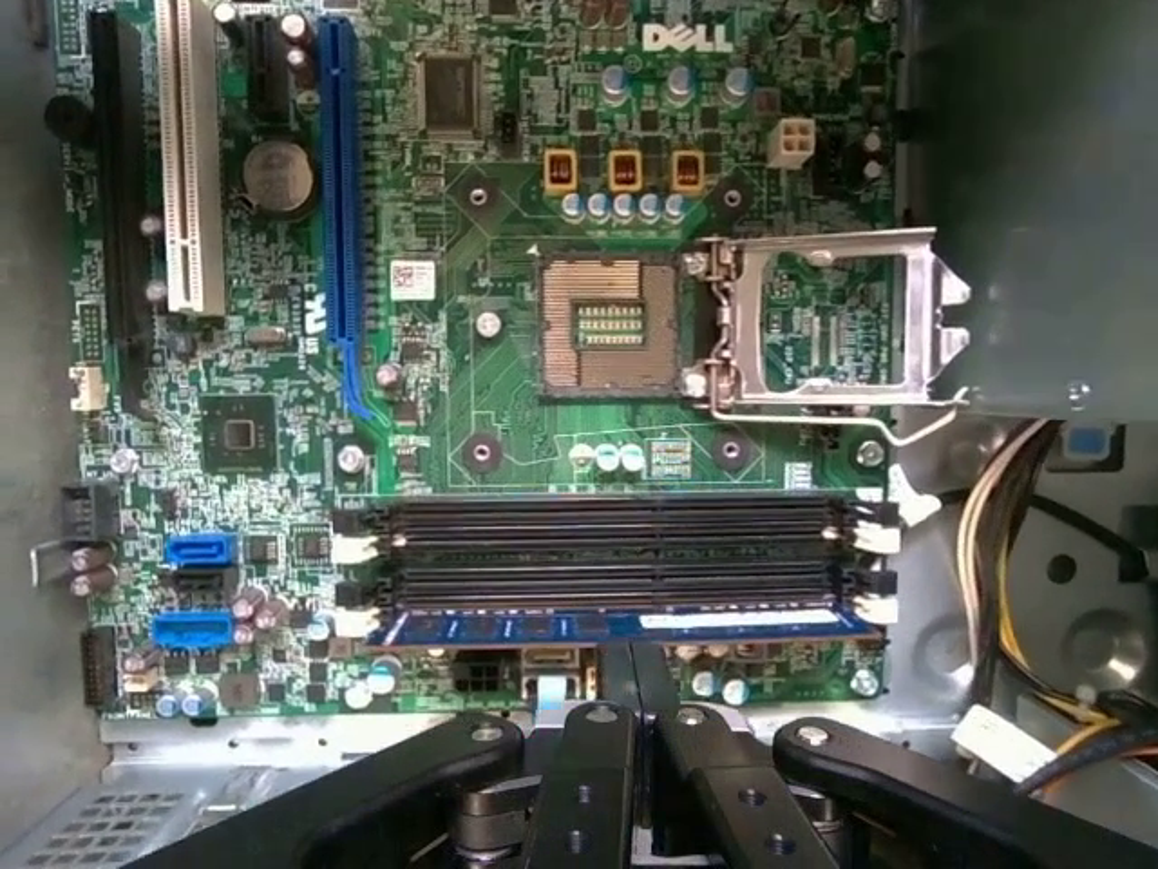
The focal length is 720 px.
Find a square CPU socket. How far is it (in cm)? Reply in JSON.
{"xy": [614, 326], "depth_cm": 21.1}
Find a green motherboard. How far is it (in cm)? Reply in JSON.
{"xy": [491, 388], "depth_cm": 21.2}
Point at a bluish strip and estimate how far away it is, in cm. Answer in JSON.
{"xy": [545, 625], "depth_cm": 19.8}
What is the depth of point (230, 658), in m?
0.21
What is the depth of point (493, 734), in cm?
10.7
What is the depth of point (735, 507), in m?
0.21
